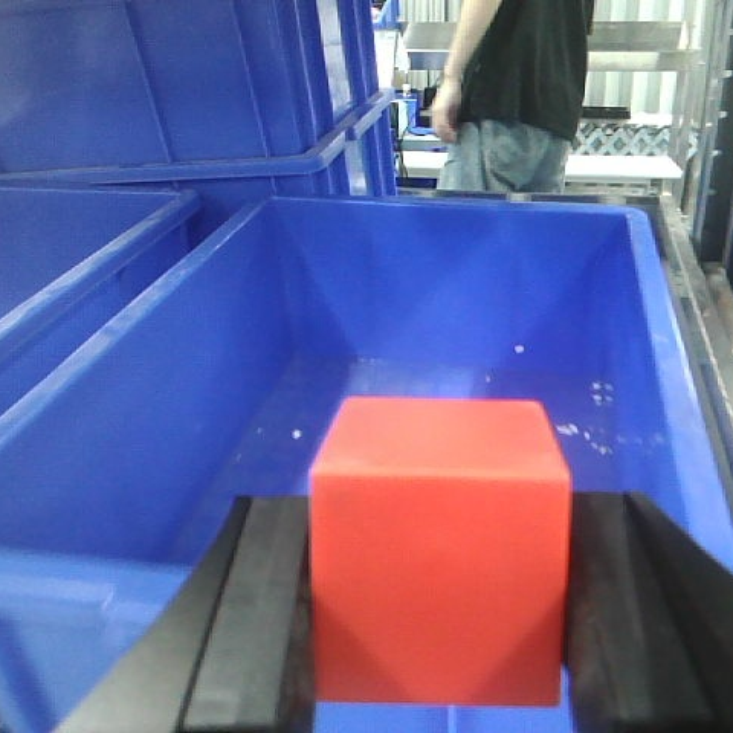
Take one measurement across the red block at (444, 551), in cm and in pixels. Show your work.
Real size ≈ 3.4 cm
Endpoints: (310, 548), (568, 554)
Size in pixels = √((568 − 310)² + (554 − 548)²) = 258 px
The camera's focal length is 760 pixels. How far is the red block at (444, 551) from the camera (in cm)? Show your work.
Depth = focal length × real size / size in pixels = 760 × 3.4 / 258 = 10.0 cm
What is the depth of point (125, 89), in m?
0.686
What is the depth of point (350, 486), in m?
0.098
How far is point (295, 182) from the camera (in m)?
0.709
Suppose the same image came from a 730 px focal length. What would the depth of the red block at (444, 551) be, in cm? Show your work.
Depth = focal length × real size / size in pixels = 730 × 3.4 / 258 = 9.6 cm
